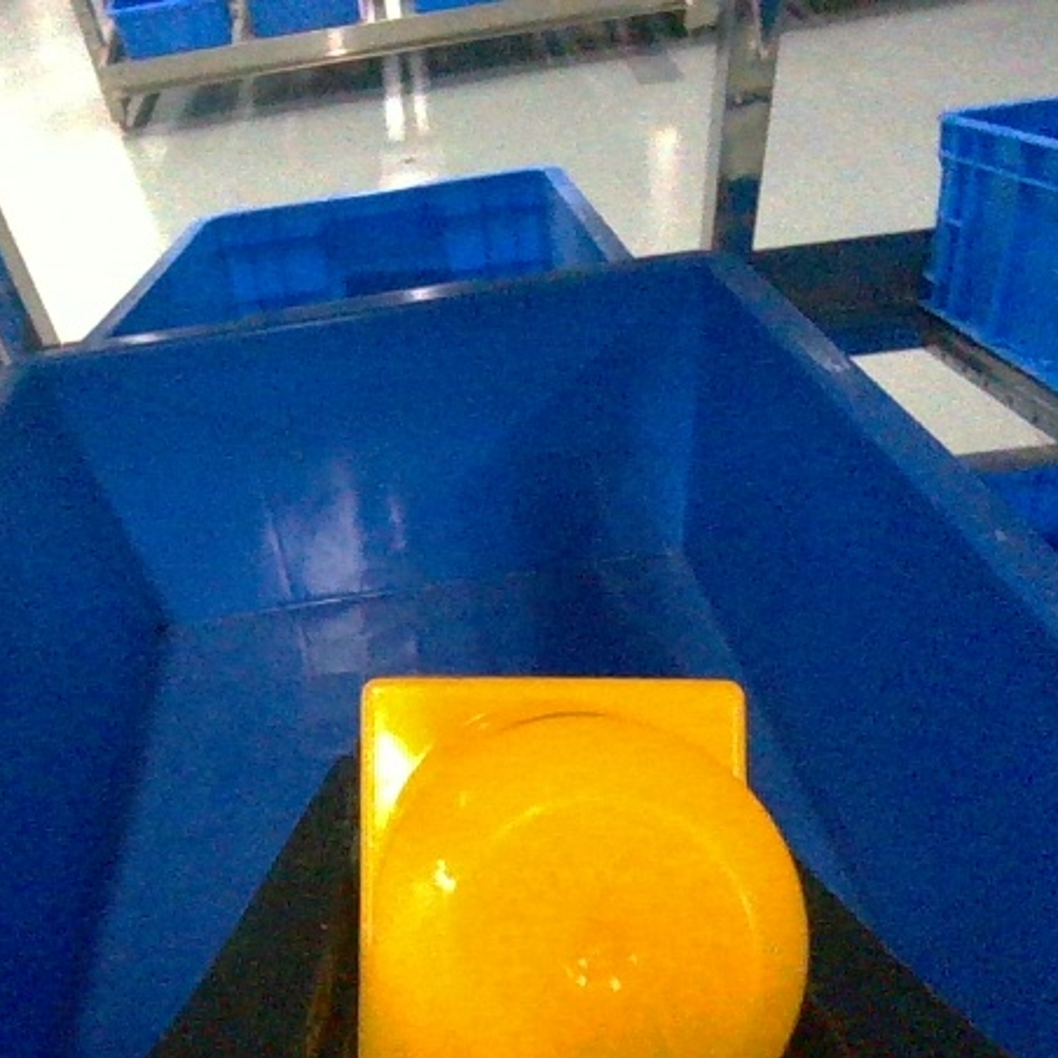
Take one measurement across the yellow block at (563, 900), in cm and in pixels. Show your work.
Physical size ~ 3.1 cm
Opposite edges: (359, 900), (804, 900)
Size in the image = 804 - 359 = 445 px
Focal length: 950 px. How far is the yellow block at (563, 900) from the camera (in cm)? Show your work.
Distance = focal length * physical size / size in the image = 950 * 3.1 / 445 = 6.6 cm
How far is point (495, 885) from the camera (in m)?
0.064
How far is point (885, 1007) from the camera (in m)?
0.063
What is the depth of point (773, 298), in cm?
40.0
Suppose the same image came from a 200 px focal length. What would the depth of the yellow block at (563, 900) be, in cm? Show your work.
Distance = focal length * physical size / size in the image = 200 * 3.1 / 445 = 1.4 cm
